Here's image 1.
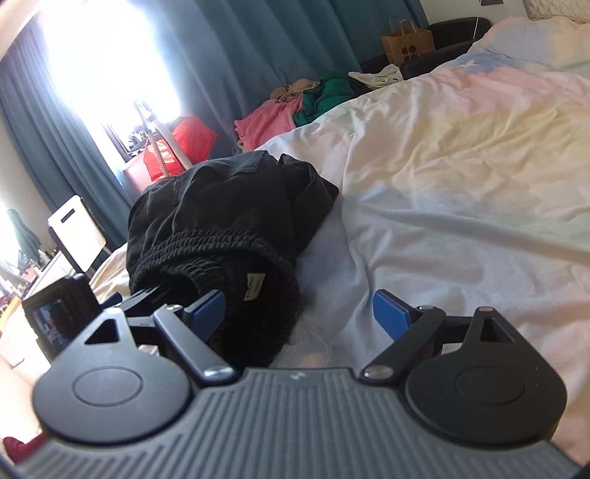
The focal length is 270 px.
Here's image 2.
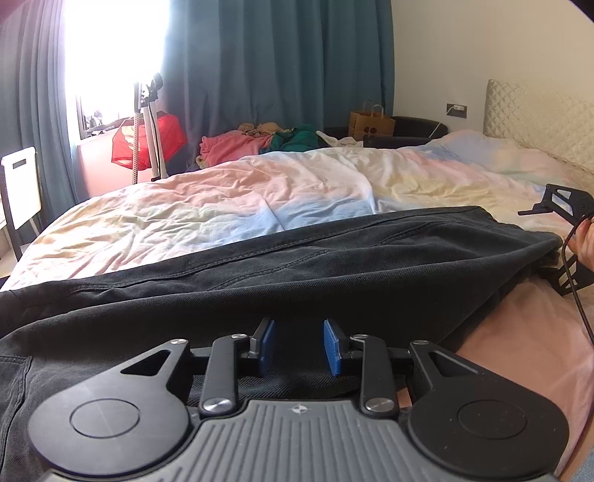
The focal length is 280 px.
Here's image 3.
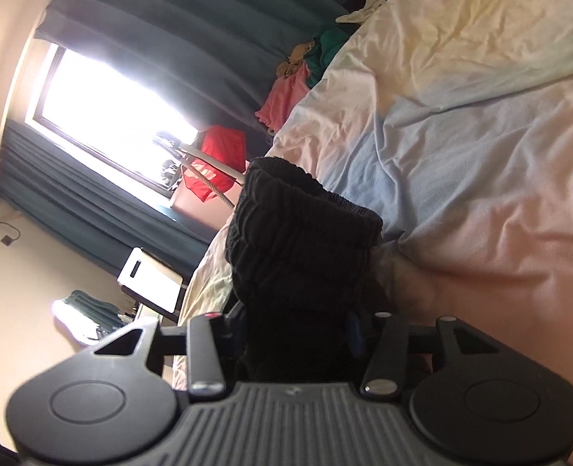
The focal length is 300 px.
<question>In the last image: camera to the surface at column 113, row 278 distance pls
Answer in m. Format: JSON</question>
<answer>{"estimate_m": 2.180}</answer>
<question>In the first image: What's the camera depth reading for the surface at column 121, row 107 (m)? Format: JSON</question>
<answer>{"estimate_m": 1.535}</answer>
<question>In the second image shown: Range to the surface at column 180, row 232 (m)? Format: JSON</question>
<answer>{"estimate_m": 0.439}</answer>
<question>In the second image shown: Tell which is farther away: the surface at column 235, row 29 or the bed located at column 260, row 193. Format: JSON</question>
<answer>{"estimate": "surface at column 235, row 29"}</answer>
